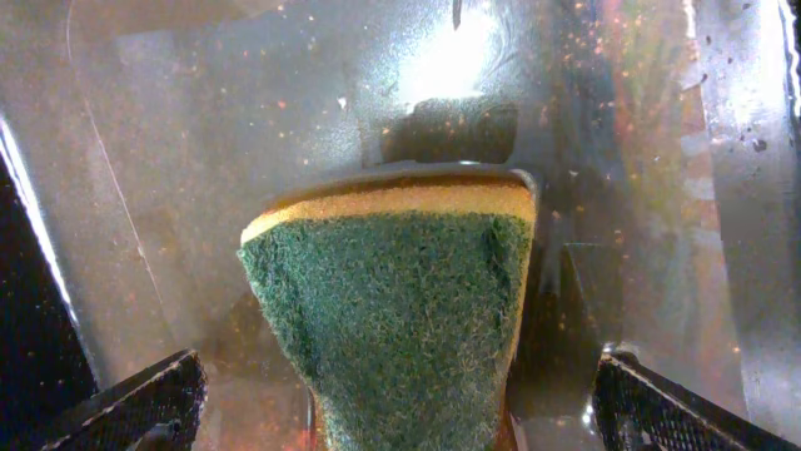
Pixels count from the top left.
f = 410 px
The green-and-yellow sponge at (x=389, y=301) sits 1.1 inches from the gripper's fingertips.
